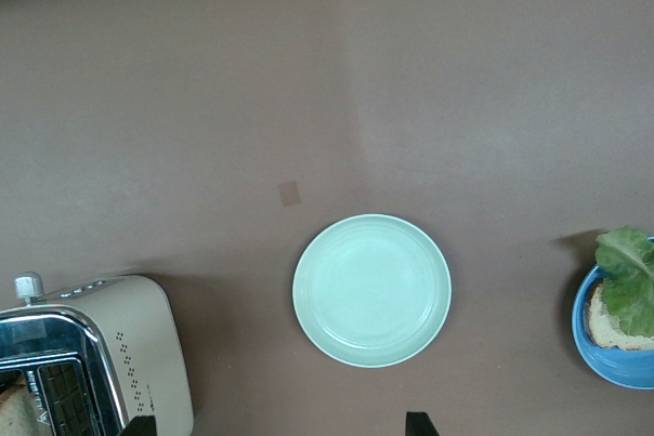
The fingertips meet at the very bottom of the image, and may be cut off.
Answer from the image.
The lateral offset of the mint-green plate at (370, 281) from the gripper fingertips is 8.7 centimetres to the right.
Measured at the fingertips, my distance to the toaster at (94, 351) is 29.9 centimetres.
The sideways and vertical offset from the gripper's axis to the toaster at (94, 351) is 19.3 centimetres to the left and 3.9 centimetres down.
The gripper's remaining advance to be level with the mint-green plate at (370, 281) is 38.2 centimetres.
